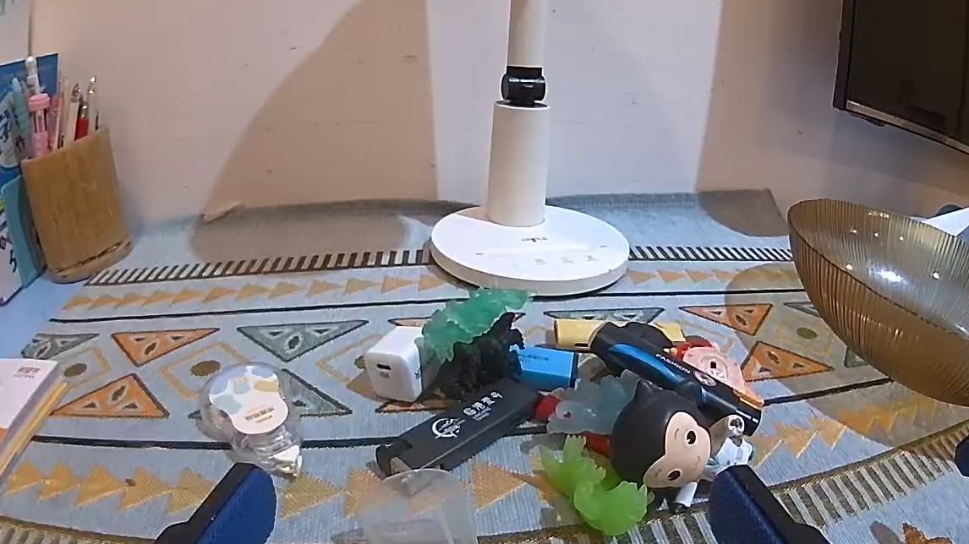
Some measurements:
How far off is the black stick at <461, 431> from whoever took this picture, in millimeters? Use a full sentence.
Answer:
In camera coordinates, the black stick at <461, 431> has a depth of 222 millimeters.
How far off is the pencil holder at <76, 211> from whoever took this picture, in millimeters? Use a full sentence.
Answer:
In camera coordinates, the pencil holder at <76, 211> has a depth of 340 millimeters.
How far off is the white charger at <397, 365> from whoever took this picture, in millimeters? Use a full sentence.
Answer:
In camera coordinates, the white charger at <397, 365> has a depth of 242 millimeters.
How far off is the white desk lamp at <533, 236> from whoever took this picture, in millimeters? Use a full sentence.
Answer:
In camera coordinates, the white desk lamp at <533, 236> has a depth of 408 millimeters.
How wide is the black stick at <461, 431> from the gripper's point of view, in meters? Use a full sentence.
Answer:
The estimated width of the black stick at <461, 431> is 0.023 meters.
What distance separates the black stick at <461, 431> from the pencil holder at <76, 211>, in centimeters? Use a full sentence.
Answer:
The estimated distance from the pencil holder at <76, 211> to the black stick at <461, 431> is 39.1 centimeters.
